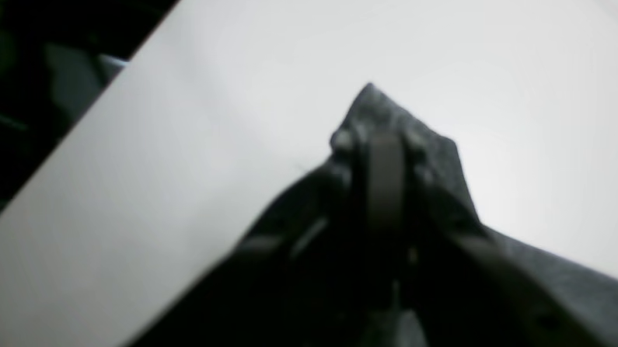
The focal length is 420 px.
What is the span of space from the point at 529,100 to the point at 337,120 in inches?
4.68

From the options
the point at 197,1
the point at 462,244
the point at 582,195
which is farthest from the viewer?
the point at 197,1

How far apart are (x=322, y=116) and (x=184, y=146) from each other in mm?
77

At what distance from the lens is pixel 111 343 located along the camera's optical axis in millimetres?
199

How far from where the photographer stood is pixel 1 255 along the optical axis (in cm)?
22.1

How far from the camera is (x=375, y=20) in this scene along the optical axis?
278 millimetres

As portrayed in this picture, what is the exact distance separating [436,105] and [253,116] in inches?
4.23

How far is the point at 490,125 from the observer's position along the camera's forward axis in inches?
9.35

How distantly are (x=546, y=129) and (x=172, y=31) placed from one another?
23.7 centimetres

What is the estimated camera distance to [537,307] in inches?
2.38

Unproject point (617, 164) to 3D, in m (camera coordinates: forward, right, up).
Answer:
(0.222, 0.178, 0.005)

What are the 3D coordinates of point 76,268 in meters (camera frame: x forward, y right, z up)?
(0.216, -0.109, -0.045)

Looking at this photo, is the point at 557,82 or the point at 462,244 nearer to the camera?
the point at 462,244

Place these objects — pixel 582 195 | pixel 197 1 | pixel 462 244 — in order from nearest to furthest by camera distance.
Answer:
pixel 462 244
pixel 582 195
pixel 197 1

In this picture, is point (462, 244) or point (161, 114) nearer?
point (462, 244)

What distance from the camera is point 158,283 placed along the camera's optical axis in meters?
0.210

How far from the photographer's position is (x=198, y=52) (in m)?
0.272

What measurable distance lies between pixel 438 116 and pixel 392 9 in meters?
0.089

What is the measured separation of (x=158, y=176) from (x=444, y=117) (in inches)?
6.35

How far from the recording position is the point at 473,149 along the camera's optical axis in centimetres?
23.1

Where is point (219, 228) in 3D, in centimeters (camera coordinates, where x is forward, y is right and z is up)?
(22.0, -4.4, -2.8)

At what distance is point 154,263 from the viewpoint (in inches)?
8.43
